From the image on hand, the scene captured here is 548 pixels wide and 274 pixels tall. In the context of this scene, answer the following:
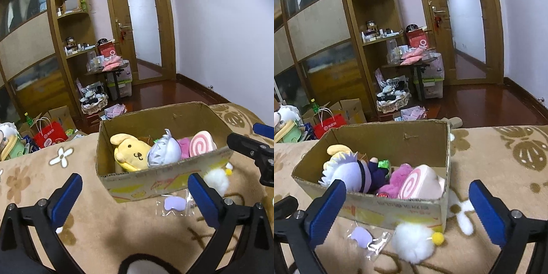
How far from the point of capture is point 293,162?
41.6 centimetres

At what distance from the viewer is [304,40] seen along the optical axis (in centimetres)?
98.4

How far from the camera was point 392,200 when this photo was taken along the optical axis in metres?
0.150

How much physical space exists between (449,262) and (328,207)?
187 mm

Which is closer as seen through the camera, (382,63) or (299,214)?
(299,214)

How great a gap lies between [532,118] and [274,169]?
69.88 inches

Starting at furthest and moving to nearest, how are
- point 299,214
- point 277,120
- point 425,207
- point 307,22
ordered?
1. point 307,22
2. point 277,120
3. point 425,207
4. point 299,214

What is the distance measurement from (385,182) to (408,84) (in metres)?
1.381

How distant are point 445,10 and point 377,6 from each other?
74.7 centimetres

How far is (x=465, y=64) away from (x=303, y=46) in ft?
5.915

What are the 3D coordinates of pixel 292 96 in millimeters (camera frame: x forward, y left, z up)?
(1430, 1402, 486)

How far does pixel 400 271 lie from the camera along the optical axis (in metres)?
0.162

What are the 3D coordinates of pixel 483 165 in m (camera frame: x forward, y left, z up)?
(0.285, -0.143, -0.057)

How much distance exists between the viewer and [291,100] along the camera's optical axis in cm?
145.4

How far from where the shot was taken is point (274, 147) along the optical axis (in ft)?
1.736

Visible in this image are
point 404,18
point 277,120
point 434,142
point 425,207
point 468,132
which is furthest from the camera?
point 404,18

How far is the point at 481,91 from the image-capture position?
1.645 m

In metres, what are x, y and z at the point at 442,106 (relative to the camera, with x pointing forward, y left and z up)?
(1.459, -0.303, 0.286)

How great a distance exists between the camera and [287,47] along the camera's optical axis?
3.291 feet

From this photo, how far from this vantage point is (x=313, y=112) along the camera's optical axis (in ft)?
3.733

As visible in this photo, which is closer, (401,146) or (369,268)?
(369,268)

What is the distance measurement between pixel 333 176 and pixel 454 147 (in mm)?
257

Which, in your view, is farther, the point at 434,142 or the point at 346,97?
the point at 346,97
